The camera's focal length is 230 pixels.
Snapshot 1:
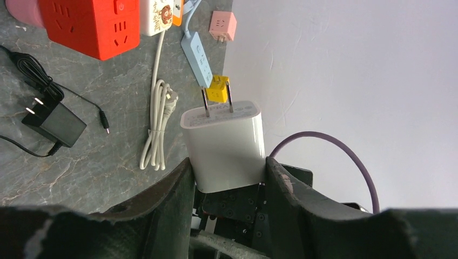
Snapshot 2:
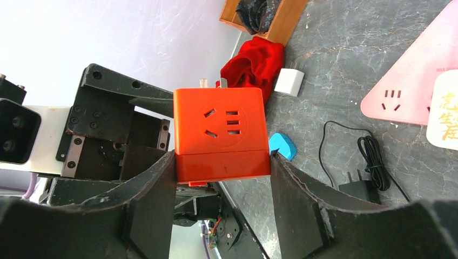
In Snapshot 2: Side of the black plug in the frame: right.
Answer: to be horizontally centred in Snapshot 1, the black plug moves right.
